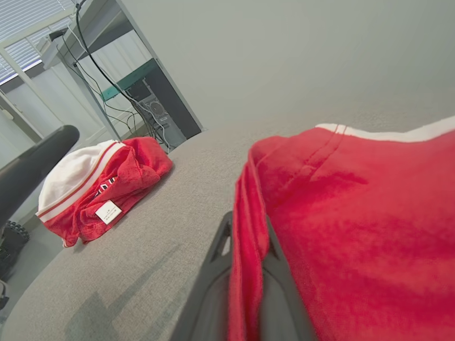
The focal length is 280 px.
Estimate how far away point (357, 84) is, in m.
0.587
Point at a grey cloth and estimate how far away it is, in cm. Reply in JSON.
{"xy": [96, 311], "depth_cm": 25.5}
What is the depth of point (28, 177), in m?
0.177
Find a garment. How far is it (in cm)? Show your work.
Location: (109, 171)
Opposite edges: (48, 227), (149, 137)
Apparent size = √((149 - 48)² + (227 - 137)²) = 135 px
Actual size ≈ 18.9 cm
Distance = focal length × actual size / apparent size = 280 × 18.9 / 135 = 39.2 cm
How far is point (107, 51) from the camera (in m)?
2.342
